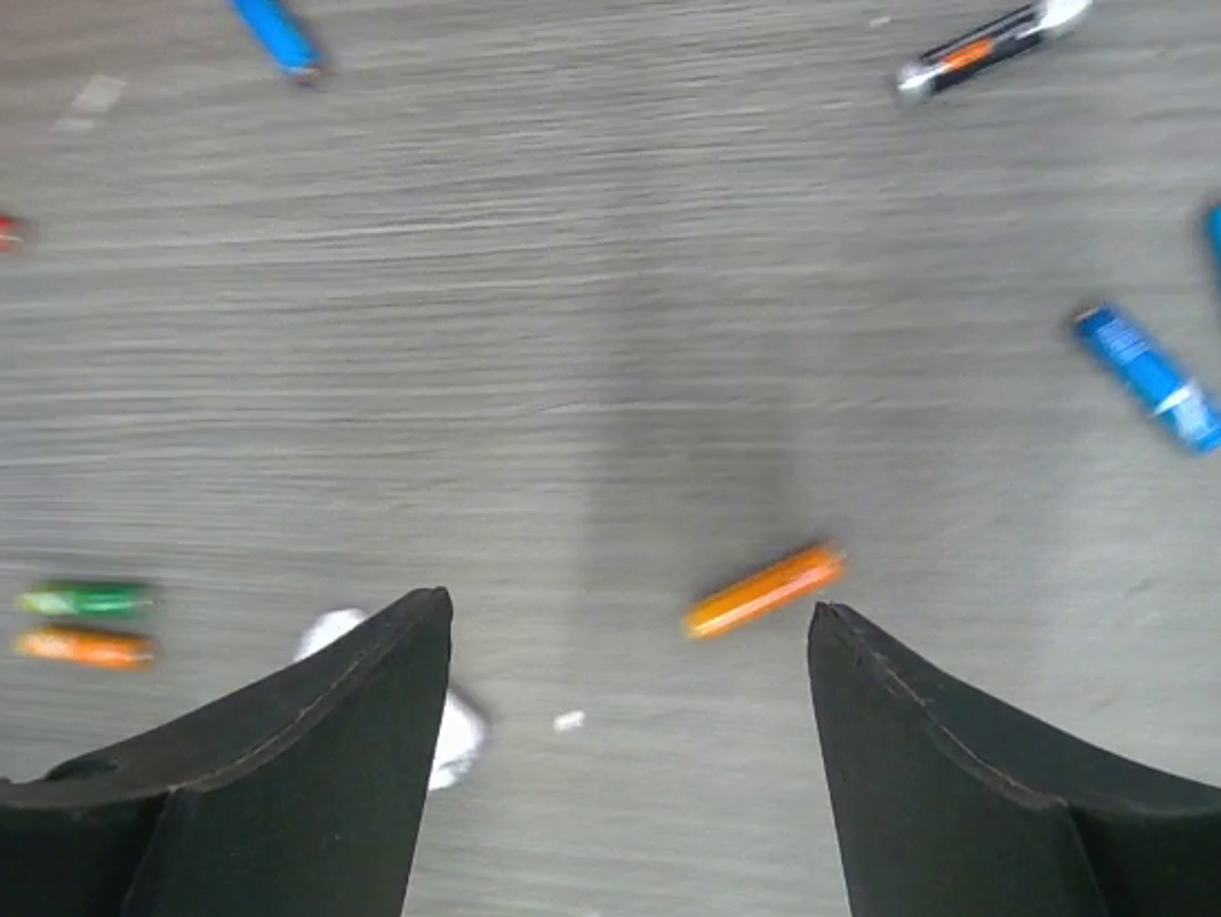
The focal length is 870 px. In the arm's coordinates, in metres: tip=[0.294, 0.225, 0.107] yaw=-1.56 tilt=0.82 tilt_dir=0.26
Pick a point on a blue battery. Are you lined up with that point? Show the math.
Blue battery: at (1115, 338)
Going straight down, the gripper lands at: (719, 545)
Gap right in the image ≈ 0.096 m
Gap up in the image ≈ 0.055 m
Image right, in the arm's axes = (cos(yaw), sin(yaw)) = (cos(-1.56), sin(-1.56)) = (0.011, -1.000)
Image up, in the arm's axes = (-sin(yaw), cos(yaw)) = (1.000, 0.011)
Move = gap right · image right + gap up · image up = 0.096 · (0.011, -1.000) + 0.055 · (1.000, 0.011) = (0.056, -0.095) m
New position = tip + move = (0.294, 0.225) + (0.056, -0.095) = (0.350, 0.130) m
Length of the move = √(0.056² + (-0.095)²) = 0.110 m
Lined up (within 0.02 m)? 0.110 ≥ 0.02, so no
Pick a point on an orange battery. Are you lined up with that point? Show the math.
Orange battery: at (813, 567)
Going straight down, the gripper lands at: (719, 545)
Gap right in the image ≈ 0.026 m
Gap up in the image ≈ -0.003 m
Image right, in the arm's axes = (cos(yaw), sin(yaw)) = (cos(-1.56), sin(-1.56)) = (0.011, -1.000)
Image up, in the arm's axes = (-sin(yaw), cos(yaw)) = (1.000, 0.011)
Move = gap right · image right + gap up · image up = 0.026 · (0.011, -1.000) + (-0.003) · (1.000, 0.011) = (-0.003, -0.026) m
New position = tip + move = (0.294, 0.225) + (-0.003, -0.026) = (0.291, 0.199) m
Length of the move = √((-0.003)² + (-0.026)²) = 0.026 m
Lined up (within 0.02 m)? 0.026 ≥ 0.02, so no
